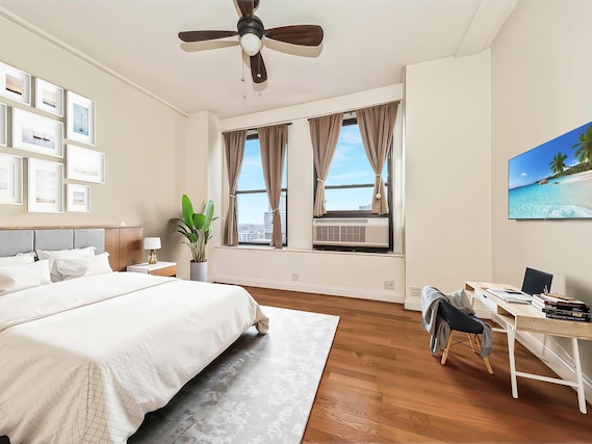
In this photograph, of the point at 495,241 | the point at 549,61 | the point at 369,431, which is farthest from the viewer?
the point at 495,241

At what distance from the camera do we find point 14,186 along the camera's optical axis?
234 cm

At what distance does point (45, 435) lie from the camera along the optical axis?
1.06m

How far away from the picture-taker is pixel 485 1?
2.34 meters

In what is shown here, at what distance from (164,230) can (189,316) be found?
2.91m

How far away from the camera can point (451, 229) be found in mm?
3155

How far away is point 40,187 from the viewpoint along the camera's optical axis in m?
2.53

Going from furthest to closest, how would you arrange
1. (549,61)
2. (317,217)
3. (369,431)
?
1. (317,217)
2. (549,61)
3. (369,431)

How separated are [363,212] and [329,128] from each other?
1.47 m

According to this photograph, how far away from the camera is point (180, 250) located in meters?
4.49

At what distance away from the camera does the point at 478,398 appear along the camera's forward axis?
1707 mm

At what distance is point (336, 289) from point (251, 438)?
2.73 metres

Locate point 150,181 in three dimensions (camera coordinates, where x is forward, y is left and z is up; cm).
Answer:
(388, 231, 64)

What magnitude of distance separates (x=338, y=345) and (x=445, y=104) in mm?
3074

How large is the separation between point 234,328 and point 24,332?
4.19 feet

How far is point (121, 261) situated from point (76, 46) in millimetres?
2604

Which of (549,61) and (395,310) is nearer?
(549,61)

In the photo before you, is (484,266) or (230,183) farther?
(230,183)

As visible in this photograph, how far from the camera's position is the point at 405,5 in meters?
2.38

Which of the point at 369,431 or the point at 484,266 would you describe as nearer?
the point at 369,431

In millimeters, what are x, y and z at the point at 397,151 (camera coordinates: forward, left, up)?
(3820, -1502, 1051)

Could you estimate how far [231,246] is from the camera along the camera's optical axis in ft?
15.4

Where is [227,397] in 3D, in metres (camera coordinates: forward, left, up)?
(1.63, 0.46, -1.15)
